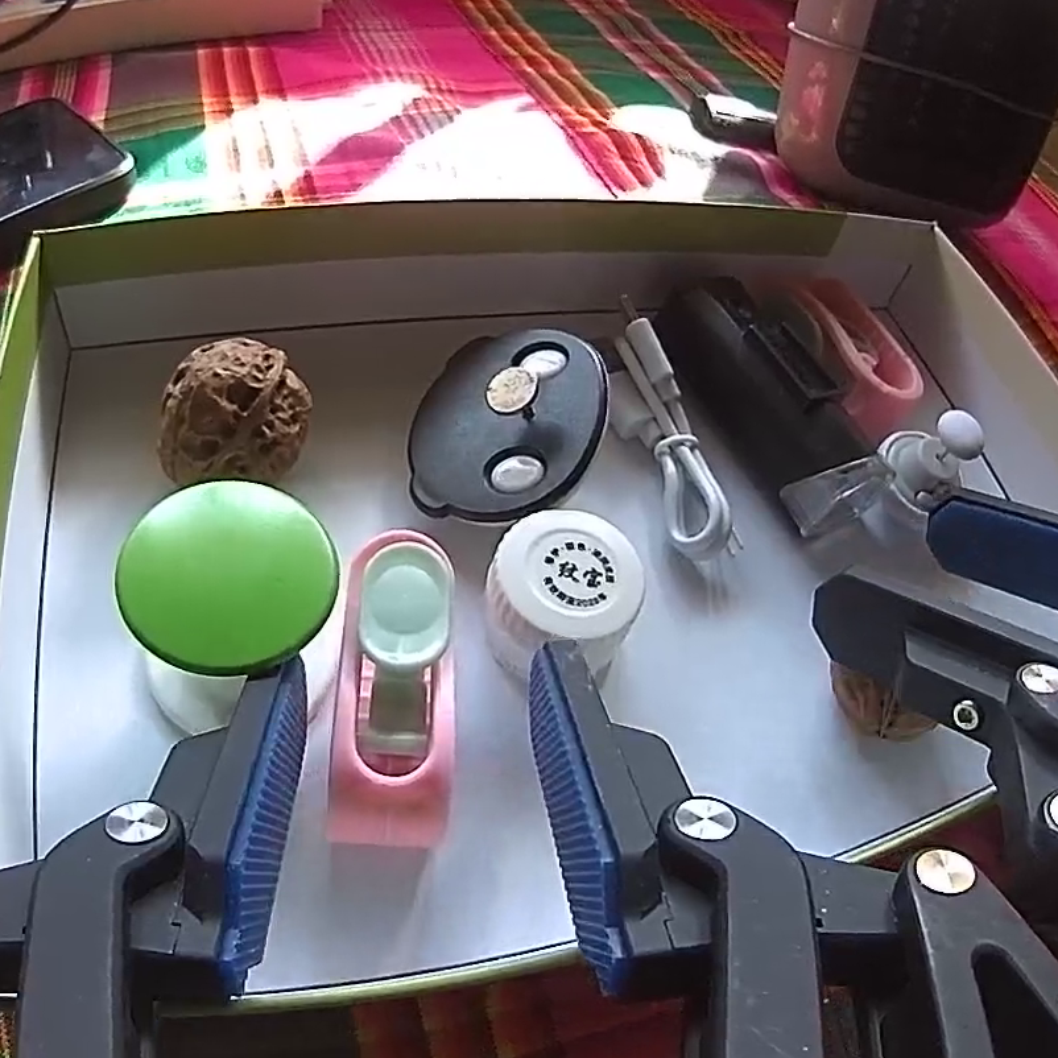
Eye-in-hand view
Tearing strips off a print of this image starting at its bottom, which of the white cap at column 563, row 577 or the pink clip at column 388, row 792 is torn away first? Answer: the pink clip
Tapping the white cap at column 563, row 577 on its left side as the camera sees it: will that move the white cap at column 563, row 577 away from the pink clip at column 388, row 792? Answer: yes
If a sheet were pulled sideways across the picture so it covered the white cap at column 563, row 577 before the pink clip at column 388, row 792, which side would it come from, right or left? Answer: right
